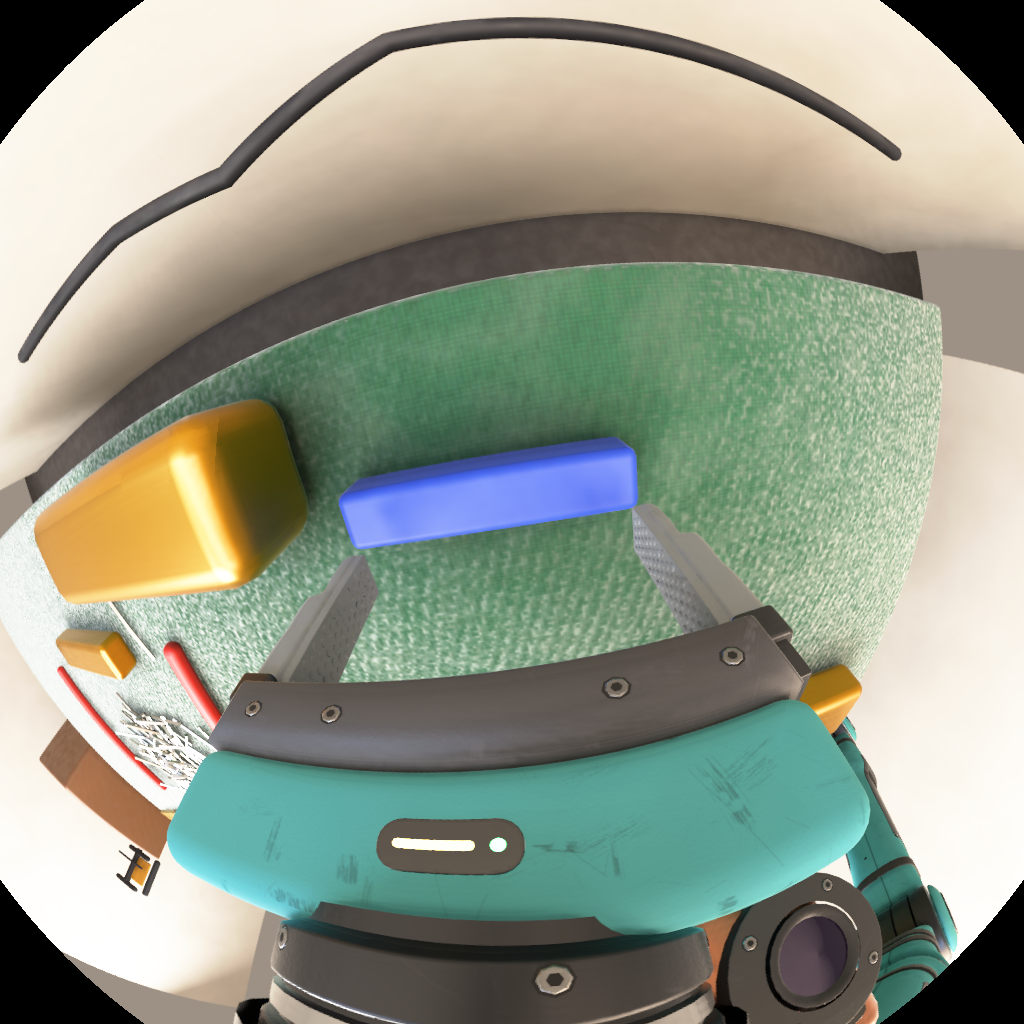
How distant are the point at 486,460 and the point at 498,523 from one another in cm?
3.0

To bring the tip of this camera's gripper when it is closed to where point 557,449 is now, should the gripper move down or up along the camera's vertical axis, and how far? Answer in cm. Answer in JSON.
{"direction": "up", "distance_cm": 4.5}

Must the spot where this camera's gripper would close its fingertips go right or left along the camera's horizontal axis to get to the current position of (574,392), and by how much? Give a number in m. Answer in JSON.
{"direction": "right", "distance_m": 0.036}

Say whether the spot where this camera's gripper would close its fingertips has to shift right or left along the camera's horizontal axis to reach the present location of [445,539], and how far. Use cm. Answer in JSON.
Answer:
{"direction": "left", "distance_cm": 3.1}

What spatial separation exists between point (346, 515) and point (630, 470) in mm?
132

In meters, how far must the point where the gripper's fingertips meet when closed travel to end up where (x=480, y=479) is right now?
0.033

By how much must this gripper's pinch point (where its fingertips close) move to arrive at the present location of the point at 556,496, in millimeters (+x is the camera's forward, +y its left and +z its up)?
(14, -25, 23)

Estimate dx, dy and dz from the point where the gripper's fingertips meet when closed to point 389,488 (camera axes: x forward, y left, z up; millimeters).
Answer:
(12, 49, 27)

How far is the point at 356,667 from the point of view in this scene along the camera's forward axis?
0.247 meters

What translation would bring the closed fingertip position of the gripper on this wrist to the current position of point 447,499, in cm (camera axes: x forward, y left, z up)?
(1.3, 2.3, 2.2)

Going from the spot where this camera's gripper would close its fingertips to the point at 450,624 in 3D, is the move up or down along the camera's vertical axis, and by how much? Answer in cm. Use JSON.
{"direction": "down", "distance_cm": 5.4}

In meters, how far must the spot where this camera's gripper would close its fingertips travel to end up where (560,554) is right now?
0.068

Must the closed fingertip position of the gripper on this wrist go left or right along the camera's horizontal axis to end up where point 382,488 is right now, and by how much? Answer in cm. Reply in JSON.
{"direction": "left", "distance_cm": 5.3}

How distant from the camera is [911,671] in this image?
594 millimetres

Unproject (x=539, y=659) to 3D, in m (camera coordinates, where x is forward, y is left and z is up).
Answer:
(0.243, -0.019, -0.100)

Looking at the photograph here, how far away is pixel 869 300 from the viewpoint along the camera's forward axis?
14.5 centimetres

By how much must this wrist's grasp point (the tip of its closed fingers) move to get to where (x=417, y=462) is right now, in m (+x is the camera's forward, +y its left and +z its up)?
(0.037, 0.043, 0.042)

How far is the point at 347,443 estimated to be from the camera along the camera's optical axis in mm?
183

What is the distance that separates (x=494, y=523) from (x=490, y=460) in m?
0.029

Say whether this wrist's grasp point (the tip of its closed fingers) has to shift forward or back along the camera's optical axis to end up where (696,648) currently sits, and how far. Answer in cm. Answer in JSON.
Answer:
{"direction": "back", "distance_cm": 9.4}
